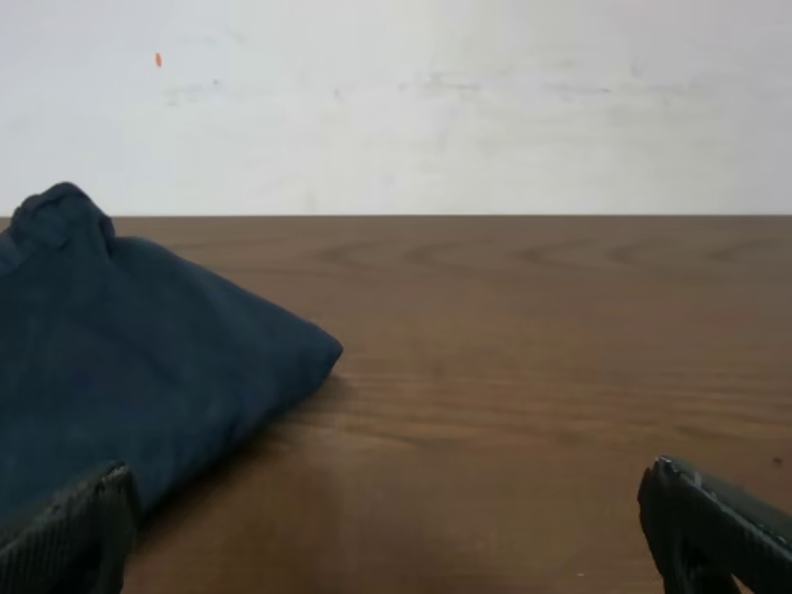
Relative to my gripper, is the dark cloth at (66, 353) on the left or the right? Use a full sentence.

To line up with the dark cloth, the gripper must shift left.

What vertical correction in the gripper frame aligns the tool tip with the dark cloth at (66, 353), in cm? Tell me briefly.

Shift 5.8 cm down.

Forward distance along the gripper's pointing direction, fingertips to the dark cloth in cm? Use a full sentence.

The dark cloth lies ahead of the gripper tips, along the gripper axis, by 13.7 cm.

